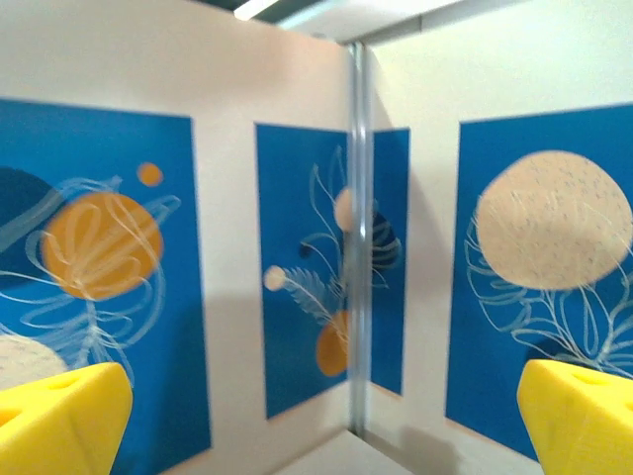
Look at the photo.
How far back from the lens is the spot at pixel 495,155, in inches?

about 27.4 in

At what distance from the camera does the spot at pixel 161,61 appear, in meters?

about 0.596 m

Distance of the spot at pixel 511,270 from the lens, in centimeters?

about 69.9 cm

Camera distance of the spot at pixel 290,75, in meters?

about 0.763 m

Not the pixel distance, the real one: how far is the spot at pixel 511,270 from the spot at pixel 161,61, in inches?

about 27.0 in

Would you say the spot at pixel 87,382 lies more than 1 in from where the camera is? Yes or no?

yes

